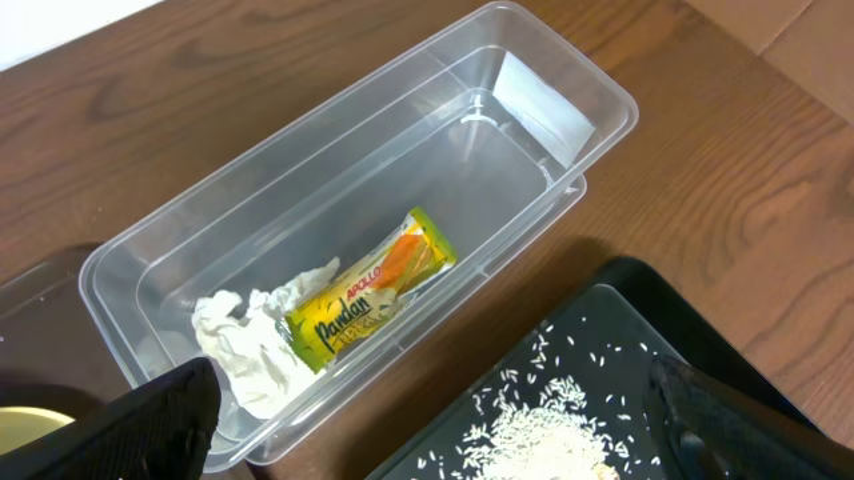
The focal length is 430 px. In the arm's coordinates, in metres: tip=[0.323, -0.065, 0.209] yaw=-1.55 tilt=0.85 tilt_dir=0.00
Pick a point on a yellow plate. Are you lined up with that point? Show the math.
Yellow plate: at (28, 422)
Going straight down, the gripper lands at: (414, 421)
Error right in the image ≈ -0.236 m
Error up in the image ≈ -0.003 m
Image right, in the arm's axes = (cos(yaw), sin(yaw)) = (cos(-1.55), sin(-1.55)) = (0.021, -1.000)
Image up, in the arm's axes = (-sin(yaw), cos(yaw)) = (1.000, 0.021)
Move = error right * image right + error up * image up = -0.236 * (0.021, -1.000) + (-0.003) * (1.000, 0.021) = (-0.008, 0.236) m
Goal = tip + move = (0.323, -0.065) + (-0.008, 0.236) = (0.315, 0.171) m
Distance to move = sqrt((-0.008)^2 + 0.236^2) = 0.236 m
Lined up (within 0.02 m)? 0.236 >= 0.02, so no
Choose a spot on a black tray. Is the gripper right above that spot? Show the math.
Black tray: at (627, 320)
Going straight down, the gripper lands at: (414, 421)
Error right in the image ≈ 0.156 m
Error up in the image ≈ 0.070 m
Image right, in the arm's axes = (cos(yaw), sin(yaw)) = (cos(-1.55), sin(-1.55)) = (0.021, -1.000)
Image up, in the arm's axes = (-sin(yaw), cos(yaw)) = (1.000, 0.021)
Move = error right * image right + error up * image up = 0.156 * (0.021, -1.000) + 0.070 * (1.000, 0.021) = (0.073, -0.155) m
Goal = tip + move = (0.323, -0.065) + (0.073, -0.155) = (0.396, -0.220) m
Distance to move = sqrt(0.073^2 + (-0.155)^2) = 0.171 m
Lined up (within 0.02 m)? 0.171 >= 0.02, so no
